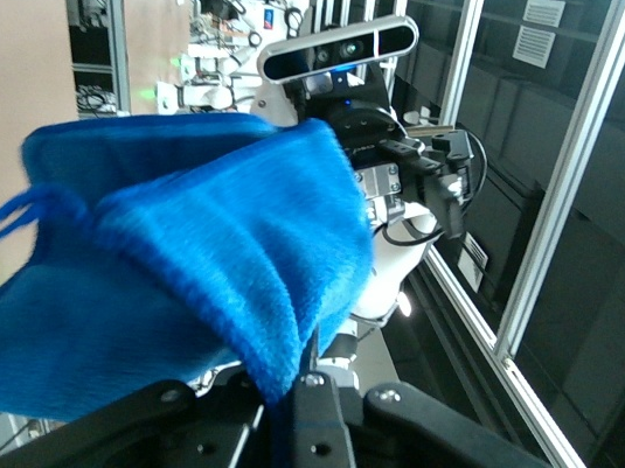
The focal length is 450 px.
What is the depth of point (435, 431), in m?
0.10
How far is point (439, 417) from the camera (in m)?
0.10
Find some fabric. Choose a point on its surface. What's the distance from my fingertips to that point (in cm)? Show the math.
Where the fingertips would meet: pixel (291, 363), depth: about 16.4 cm
Fabric: pixel (201, 239), depth: about 11.9 cm
Forward = object depth - fingertip depth = 11.9 - 16.4 = -4.5 cm
Right of the fingertips: about -2.1 cm
Down from the fingertips: about -5.0 cm
Total distance = sqrt(forward^2 + right^2 + down^2) = sqrt((-4.5)^2 + (-2.1)^2 + (-5.0)^2) = 7.0 cm
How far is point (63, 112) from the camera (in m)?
1.21
